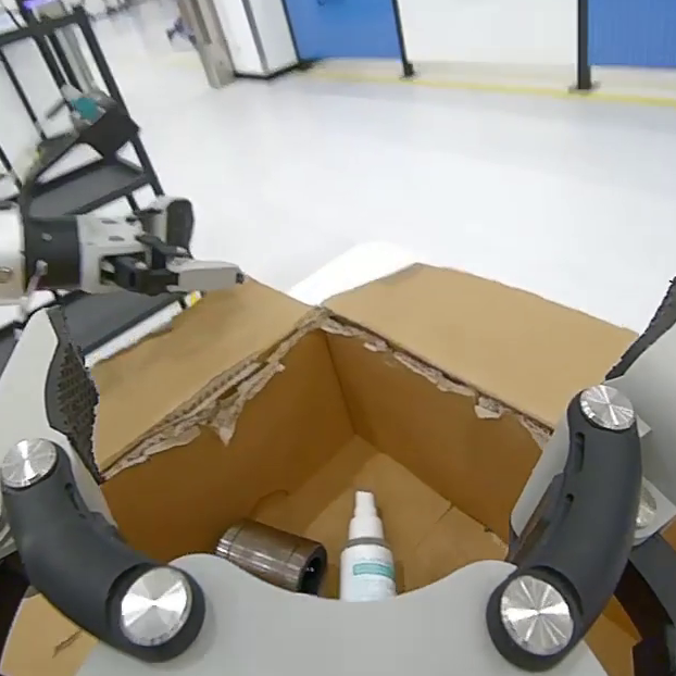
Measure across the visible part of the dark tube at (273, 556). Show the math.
True size ≈ 8.2 cm
Endpoints: (219, 539), (325, 573)
Size in the image = √((325 − 219)² + (573 − 539)²) = 111 px
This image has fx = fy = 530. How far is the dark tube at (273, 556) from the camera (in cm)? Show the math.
Depth = focal length × true size ÷ size in the image = 530 × 8.2 ÷ 111 = 39.2 cm
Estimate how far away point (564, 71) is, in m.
3.174
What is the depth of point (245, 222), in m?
2.548
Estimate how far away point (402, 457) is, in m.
0.438
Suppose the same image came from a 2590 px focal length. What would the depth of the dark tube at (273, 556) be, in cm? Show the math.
Depth = focal length × true size ÷ size in the image = 2590 × 8.2 ÷ 111 = 191.3 cm
